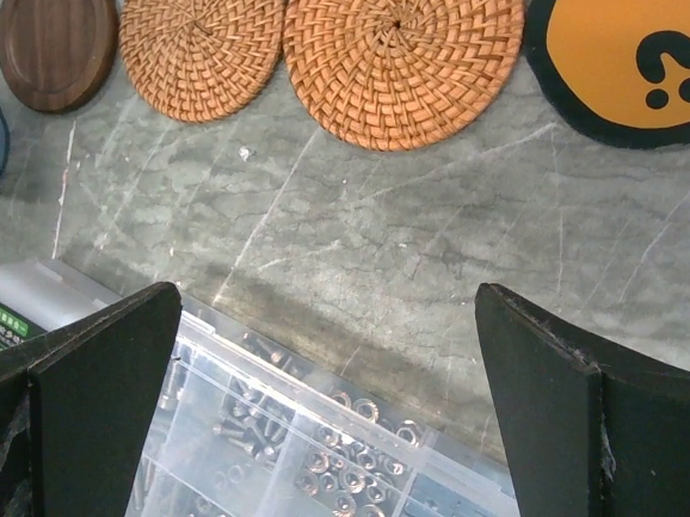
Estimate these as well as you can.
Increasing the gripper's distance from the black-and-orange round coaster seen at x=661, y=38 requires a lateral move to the left.
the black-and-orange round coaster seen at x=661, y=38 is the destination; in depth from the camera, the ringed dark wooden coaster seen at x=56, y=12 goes closer
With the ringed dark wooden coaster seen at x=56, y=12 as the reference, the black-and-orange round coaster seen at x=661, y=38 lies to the right in the picture.
